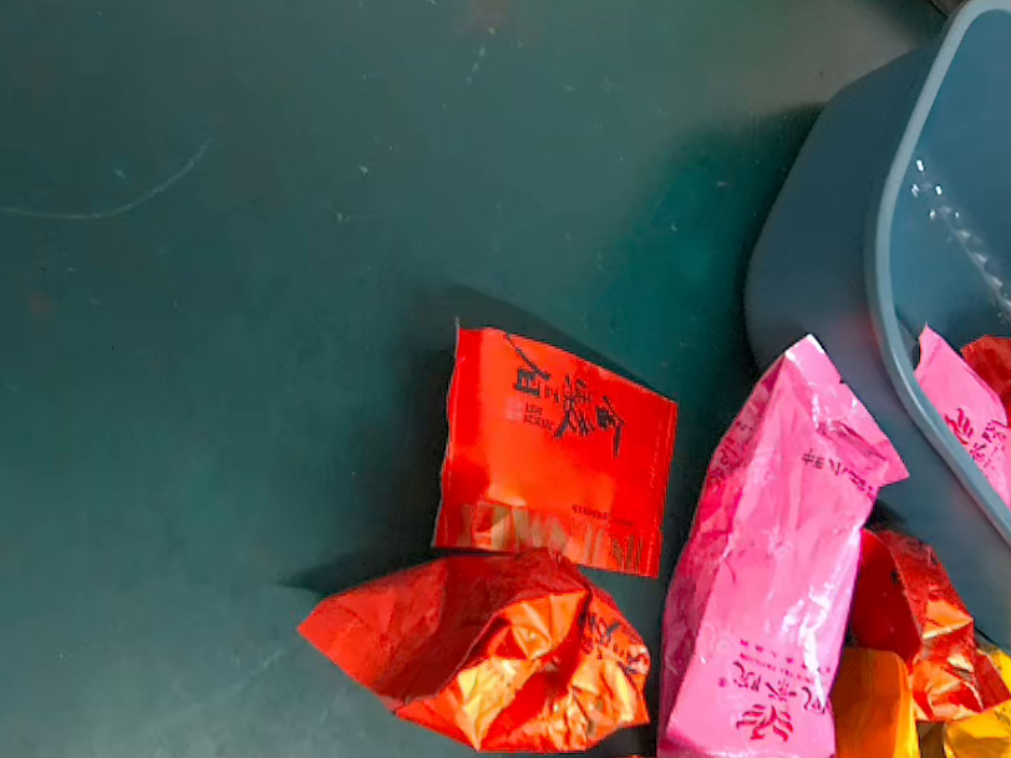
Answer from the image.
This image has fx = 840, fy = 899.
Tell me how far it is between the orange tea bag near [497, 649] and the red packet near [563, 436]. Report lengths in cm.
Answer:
6.5 centimeters.
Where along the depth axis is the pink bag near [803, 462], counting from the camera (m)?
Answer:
0.239 meters.
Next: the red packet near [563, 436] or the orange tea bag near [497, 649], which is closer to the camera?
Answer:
The orange tea bag.
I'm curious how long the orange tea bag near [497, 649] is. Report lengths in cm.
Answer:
7.6 centimeters.
